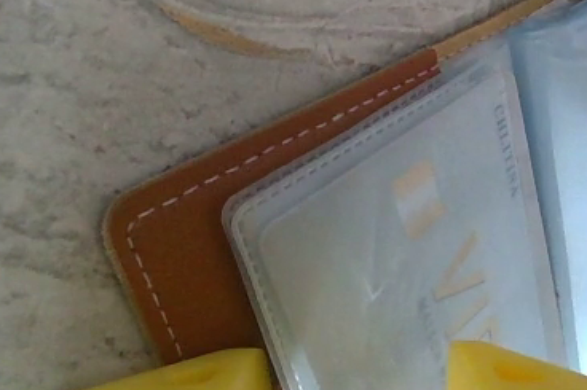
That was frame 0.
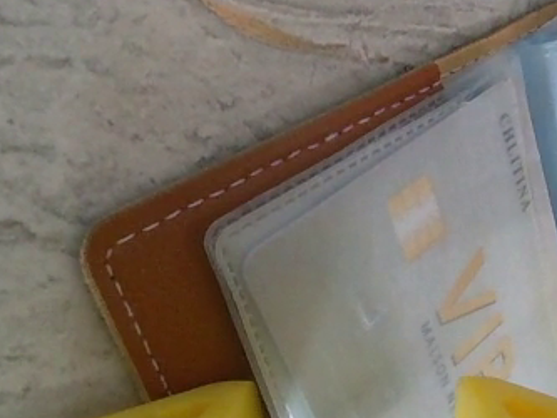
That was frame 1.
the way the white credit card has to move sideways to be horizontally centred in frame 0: left.
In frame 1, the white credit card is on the right.
